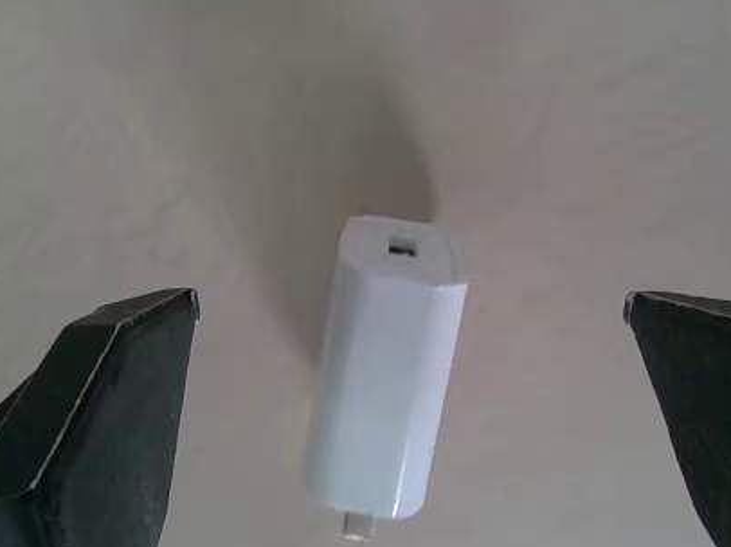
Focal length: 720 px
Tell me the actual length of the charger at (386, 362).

About 6.5 centimetres.

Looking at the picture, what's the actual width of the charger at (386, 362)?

About 2.3 centimetres.

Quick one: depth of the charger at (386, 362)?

About 12.3 centimetres.

